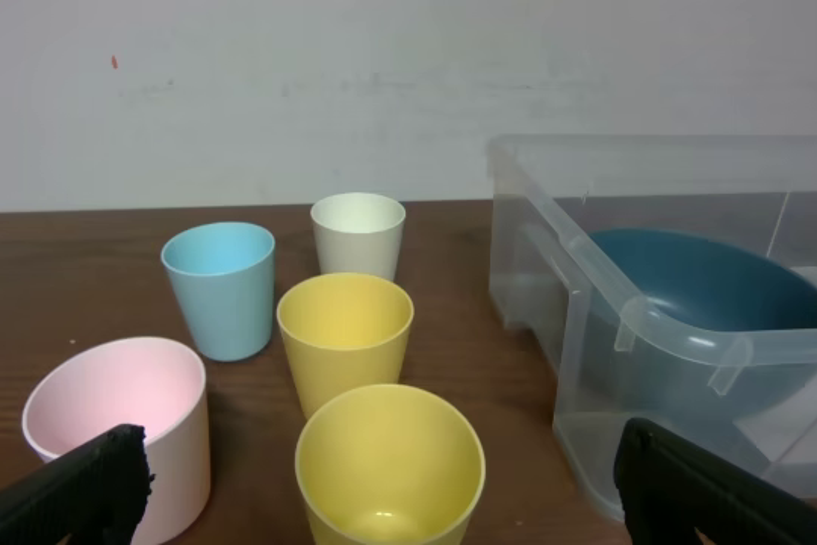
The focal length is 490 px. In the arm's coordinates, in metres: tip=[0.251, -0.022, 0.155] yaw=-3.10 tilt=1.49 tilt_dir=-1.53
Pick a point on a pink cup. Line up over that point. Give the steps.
Pink cup: at (132, 380)
Where the gripper would land: below the image
Gap right in the image ≈ -0.122 m
Gap up in the image ≈ 0.128 m
Image right, in the arm's axes = (cos(yaw), sin(yaw)) = (cos(-3.10), sin(-3.10)) = (-0.999, -0.042)
Image up, in the arm's axes = (-sin(yaw), cos(yaw)) = (0.042, -0.999)
Move = gap right × image right + gap up × image up = -0.122 × (-0.999, -0.042) + 0.128 × (0.042, -0.999) = (0.127, -0.123) m
New position = tip + move = (0.251, -0.022) + (0.127, -0.123) = (0.378, -0.145) m
Length of the move = √(0.127² + (-0.123)²) = 0.177 m
Lined up already (within 0.02 m)? 0.177 ≥ 0.02, so no
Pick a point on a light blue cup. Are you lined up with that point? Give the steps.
Light blue cup: at (220, 256)
Where the gripper would land: below the image
Gap right in the image ≈ -0.109 m
Gap up in the image ≈ 0.255 m
Image right, in the arm's axes = (cos(yaw), sin(yaw)) = (cos(-3.10), sin(-3.10)) = (-0.999, -0.042)
Image up, in the arm's axes = (-sin(yaw), cos(yaw)) = (0.042, -0.999)
Move = gap right × image right + gap up × image up = -0.109 × (-0.999, -0.042) + 0.255 × (0.042, -0.999) = (0.120, -0.250) m
New position = tip + move = (0.251, -0.022) + (0.120, -0.250) = (0.371, -0.272) m
Length of the move = √(0.120² + (-0.250)²) = 0.277 m
Lined up (within 0.02 m)? 0.277 ≥ 0.02, so no
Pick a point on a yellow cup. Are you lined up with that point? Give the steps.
Yellow cup: at (344, 312)
Where the gripper would land: below the image
Gap right in the image ≈ -0.013 m
Gap up in the image ≈ 0.196 m
Image right, in the arm's axes = (cos(yaw), sin(yaw)) = (cos(-3.10), sin(-3.10)) = (-0.999, -0.042)
Image up, in the arm's axes = (-sin(yaw), cos(yaw)) = (0.042, -0.999)
Move = gap right × image right + gap up × image up = -0.013 × (-0.999, -0.042) + 0.196 × (0.042, -0.999) = (0.021, -0.195) m
New position = tip + move = (0.251, -0.022) + (0.021, -0.195) = (0.272, -0.217) m
Length of the move = √(0.021² + (-0.195)²) = 0.196 m
Lined up (within 0.02 m)? 0.196 ≥ 0.02, so no
